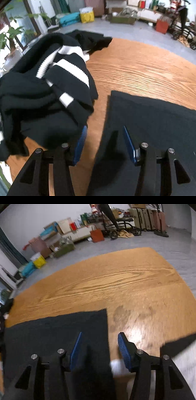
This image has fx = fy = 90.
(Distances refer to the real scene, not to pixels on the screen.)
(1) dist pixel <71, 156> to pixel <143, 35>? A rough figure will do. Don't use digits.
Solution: One hundred fifty-two centimetres.
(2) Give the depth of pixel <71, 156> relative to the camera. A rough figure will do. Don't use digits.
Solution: Six centimetres.
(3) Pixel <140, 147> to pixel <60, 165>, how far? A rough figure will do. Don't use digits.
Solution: Seven centimetres.
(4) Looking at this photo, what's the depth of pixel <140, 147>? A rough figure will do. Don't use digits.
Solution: Seven centimetres.
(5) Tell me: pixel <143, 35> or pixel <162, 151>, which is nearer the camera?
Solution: Pixel <162, 151>.
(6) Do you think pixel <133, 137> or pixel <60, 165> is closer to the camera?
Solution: Pixel <60, 165>.
